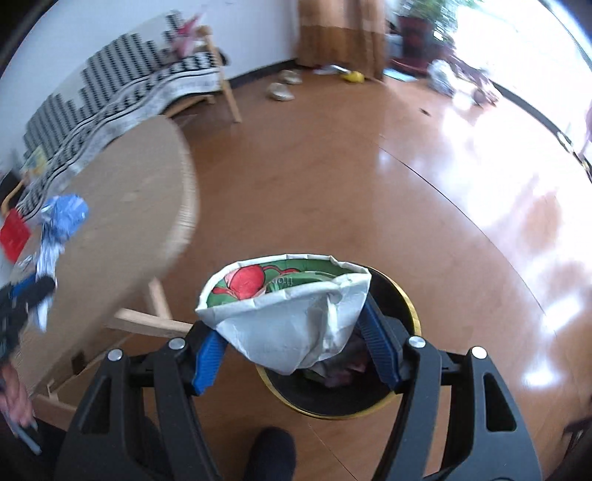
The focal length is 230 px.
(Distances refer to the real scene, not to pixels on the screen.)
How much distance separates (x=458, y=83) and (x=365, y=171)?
77.14 inches

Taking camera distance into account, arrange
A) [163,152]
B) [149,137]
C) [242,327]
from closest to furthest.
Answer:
[242,327], [163,152], [149,137]

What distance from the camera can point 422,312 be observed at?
0.554 metres

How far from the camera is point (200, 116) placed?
4.555 ft

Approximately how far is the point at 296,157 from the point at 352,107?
1.927ft

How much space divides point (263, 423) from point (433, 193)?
0.960 m

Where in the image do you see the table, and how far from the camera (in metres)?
(122, 207), 0.262 metres

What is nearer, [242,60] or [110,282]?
[110,282]

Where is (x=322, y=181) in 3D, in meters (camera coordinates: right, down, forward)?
(0.094, -0.237, 0.854)

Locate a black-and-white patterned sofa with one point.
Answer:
(110,89)

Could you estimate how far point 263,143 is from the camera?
104.4 centimetres

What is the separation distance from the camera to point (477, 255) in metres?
0.606

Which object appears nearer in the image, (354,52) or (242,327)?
(242,327)

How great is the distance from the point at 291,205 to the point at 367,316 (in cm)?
73.3

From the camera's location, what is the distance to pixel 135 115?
0.757 metres

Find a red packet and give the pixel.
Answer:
(12, 235)

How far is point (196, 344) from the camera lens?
0.079m

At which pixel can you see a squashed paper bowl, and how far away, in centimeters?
(288, 307), 9.4 centimeters

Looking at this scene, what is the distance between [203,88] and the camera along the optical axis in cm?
89.0

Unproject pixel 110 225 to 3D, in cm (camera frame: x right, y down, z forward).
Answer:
(-27.2, -2.5, 24.7)

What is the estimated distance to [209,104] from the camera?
1.504 meters
